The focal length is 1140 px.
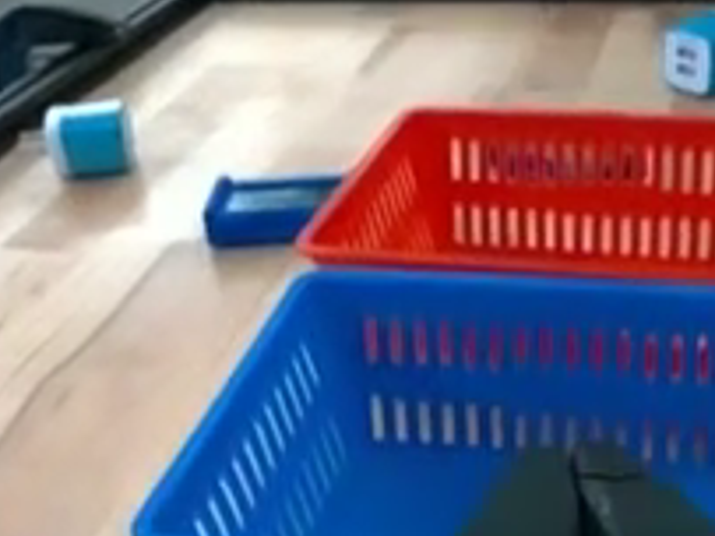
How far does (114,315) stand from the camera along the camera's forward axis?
16.98 inches

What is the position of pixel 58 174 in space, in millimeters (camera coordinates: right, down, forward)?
(-139, -43, 552)

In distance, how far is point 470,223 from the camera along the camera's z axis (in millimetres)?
425

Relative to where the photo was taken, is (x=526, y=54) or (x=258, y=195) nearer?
(x=258, y=195)

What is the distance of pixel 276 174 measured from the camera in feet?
1.615

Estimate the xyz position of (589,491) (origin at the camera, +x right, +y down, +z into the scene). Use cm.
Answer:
(1.9, 1.8, 9.0)

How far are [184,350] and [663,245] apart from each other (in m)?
0.174

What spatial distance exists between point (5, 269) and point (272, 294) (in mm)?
117

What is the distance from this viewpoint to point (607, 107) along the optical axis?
1.821ft

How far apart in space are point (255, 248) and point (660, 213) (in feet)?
0.532

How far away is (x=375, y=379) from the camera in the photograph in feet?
1.072

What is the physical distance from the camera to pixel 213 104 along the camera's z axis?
615 millimetres

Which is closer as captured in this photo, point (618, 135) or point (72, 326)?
point (618, 135)

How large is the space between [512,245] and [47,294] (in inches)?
7.06

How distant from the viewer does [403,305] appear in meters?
0.314

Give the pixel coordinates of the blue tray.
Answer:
[526, 439]

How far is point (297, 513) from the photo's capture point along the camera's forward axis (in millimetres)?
299

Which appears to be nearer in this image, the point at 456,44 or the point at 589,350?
the point at 589,350
